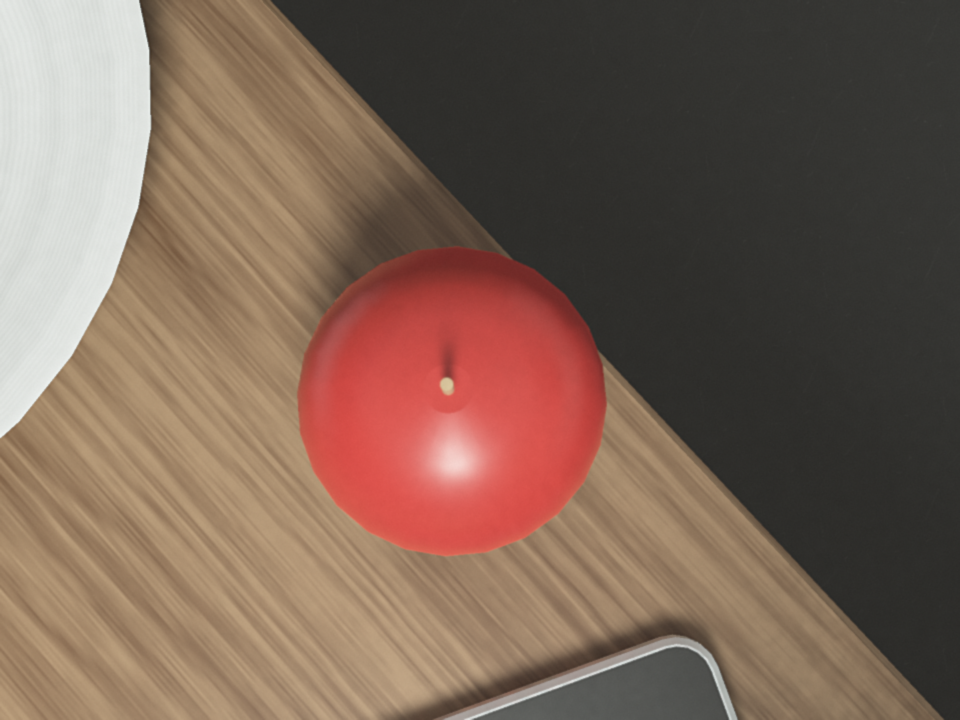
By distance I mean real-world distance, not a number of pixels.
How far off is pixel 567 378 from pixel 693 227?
3.320 feet

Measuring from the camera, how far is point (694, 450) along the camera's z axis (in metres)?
1.211

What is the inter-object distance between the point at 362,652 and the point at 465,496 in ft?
0.249

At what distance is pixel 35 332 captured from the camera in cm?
29.3

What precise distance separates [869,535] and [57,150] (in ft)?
3.445

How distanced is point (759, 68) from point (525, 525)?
108.6 centimetres

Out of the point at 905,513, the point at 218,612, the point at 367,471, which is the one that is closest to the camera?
the point at 367,471

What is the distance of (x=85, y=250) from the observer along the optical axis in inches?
11.56

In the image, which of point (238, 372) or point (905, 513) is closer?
point (238, 372)

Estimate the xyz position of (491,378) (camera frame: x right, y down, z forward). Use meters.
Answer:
(0.002, 0.004, 0.246)

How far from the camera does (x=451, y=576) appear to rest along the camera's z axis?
30.5cm

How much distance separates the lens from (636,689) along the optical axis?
11.56 inches

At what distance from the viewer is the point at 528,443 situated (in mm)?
248

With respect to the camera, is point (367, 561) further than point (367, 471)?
Yes

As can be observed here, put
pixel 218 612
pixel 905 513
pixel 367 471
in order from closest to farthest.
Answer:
pixel 367 471 → pixel 218 612 → pixel 905 513

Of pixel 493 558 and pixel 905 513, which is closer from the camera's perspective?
pixel 493 558

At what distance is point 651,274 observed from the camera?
1230mm

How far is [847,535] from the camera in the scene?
1202 millimetres

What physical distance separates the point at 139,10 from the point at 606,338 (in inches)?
37.52

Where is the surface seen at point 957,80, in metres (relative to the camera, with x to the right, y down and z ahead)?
(0.496, -0.291, 1.251)

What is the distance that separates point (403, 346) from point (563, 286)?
990 millimetres

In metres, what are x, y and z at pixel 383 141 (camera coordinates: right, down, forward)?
(-0.025, -0.058, 0.317)

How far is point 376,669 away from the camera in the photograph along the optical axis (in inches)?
11.91
